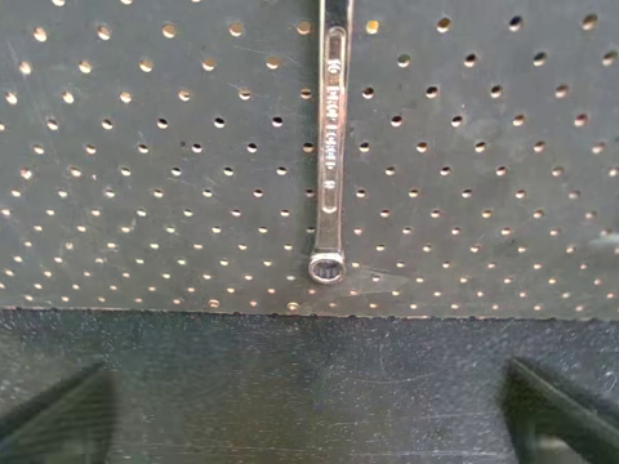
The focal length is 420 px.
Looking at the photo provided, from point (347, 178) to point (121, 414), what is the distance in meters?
0.192

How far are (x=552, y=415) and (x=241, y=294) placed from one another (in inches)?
8.32

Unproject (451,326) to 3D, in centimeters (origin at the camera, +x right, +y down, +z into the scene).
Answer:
(9.3, 6.2, 27.6)

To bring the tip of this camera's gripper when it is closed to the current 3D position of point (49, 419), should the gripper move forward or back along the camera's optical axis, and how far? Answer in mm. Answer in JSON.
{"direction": "back", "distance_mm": 20}

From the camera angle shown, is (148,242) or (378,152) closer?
(378,152)

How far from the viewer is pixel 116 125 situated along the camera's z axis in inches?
7.38

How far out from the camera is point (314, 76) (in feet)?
0.556

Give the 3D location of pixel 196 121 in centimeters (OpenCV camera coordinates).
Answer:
(-5.0, -4.9, 18.5)

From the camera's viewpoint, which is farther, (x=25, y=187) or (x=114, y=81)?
(x=25, y=187)

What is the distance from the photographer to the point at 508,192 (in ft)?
0.679

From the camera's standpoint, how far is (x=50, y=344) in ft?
0.893

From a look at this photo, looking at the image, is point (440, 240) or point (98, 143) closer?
point (98, 143)

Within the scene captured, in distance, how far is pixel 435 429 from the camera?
237mm

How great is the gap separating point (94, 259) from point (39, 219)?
1.50 inches

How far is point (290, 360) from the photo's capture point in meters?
0.264

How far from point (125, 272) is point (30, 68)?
0.422 feet

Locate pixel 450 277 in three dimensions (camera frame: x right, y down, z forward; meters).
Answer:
(0.084, 0.027, 0.251)

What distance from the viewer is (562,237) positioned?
226mm

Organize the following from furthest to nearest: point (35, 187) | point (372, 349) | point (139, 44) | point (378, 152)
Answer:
point (372, 349) → point (35, 187) → point (378, 152) → point (139, 44)

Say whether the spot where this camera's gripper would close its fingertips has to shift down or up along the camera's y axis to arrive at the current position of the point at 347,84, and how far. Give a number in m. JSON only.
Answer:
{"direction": "up", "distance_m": 0.096}

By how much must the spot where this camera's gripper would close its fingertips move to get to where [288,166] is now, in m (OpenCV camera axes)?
(-0.008, -0.067, 0.104)

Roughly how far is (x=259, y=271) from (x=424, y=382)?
0.120 m

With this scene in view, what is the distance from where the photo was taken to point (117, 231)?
0.234 meters

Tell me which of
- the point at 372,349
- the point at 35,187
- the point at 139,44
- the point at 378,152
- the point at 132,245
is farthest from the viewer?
the point at 372,349

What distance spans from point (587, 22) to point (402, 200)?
10.0cm

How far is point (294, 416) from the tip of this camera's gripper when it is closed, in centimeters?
16.3

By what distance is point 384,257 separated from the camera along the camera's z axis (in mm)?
241
